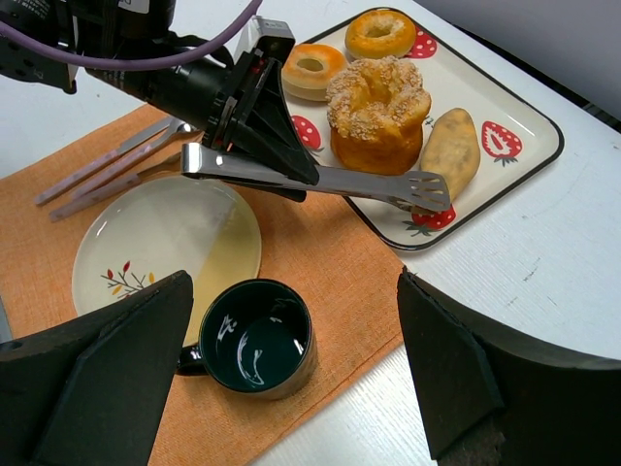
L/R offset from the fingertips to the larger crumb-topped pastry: Right: 8.2 centimeters.
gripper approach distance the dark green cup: 6.5 centimeters.
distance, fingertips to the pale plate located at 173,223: 32.1 centimeters.
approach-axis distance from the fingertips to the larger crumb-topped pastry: 31.7 centimeters.
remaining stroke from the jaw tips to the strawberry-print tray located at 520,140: 29.9 centimeters.
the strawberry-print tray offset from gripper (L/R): Right: 25.7 centimeters.
